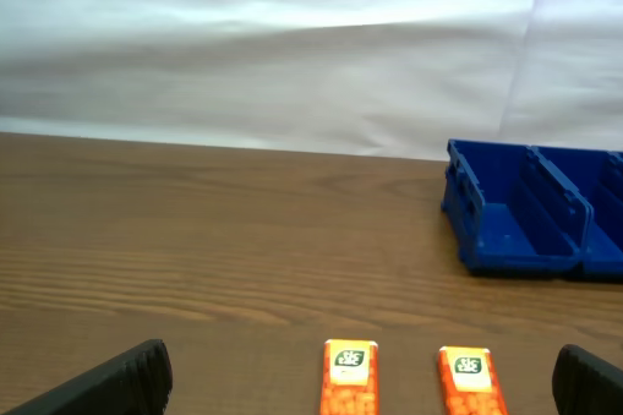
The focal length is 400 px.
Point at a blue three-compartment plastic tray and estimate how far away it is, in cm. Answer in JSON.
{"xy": [591, 213], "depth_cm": 34.8}
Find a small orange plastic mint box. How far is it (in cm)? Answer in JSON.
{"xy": [350, 387], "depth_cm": 25.9}
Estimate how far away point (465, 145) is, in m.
0.465
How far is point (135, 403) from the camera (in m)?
0.087
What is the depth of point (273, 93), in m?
0.564
